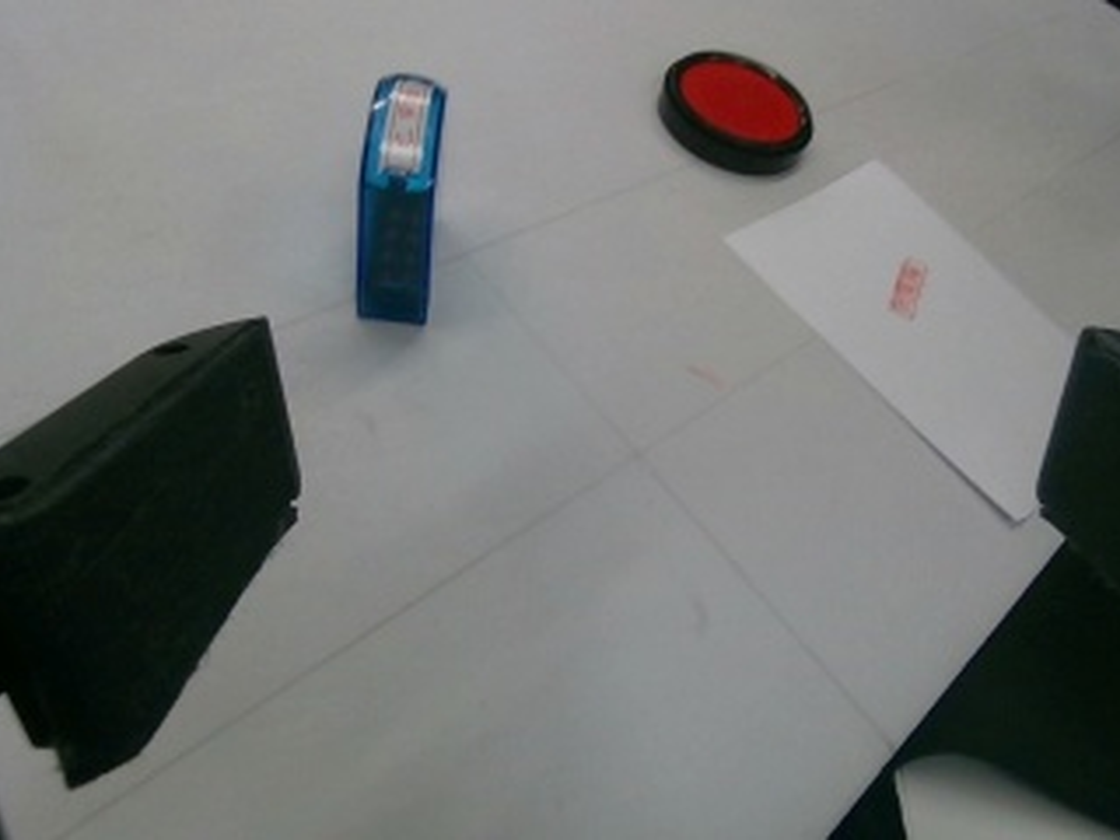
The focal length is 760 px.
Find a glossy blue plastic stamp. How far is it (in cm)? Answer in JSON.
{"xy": [400, 141], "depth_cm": 20.1}
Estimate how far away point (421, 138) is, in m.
0.20
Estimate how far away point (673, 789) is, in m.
0.18
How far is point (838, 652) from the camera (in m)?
0.21
